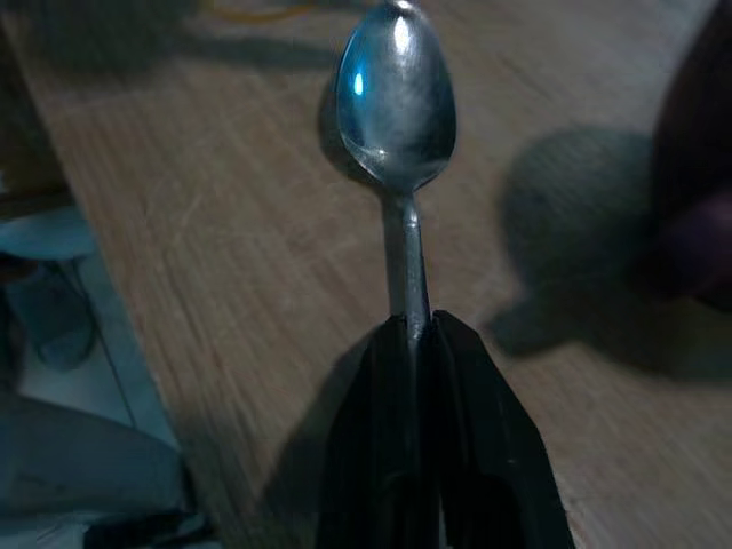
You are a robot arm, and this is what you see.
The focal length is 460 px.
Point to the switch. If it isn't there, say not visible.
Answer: not visible
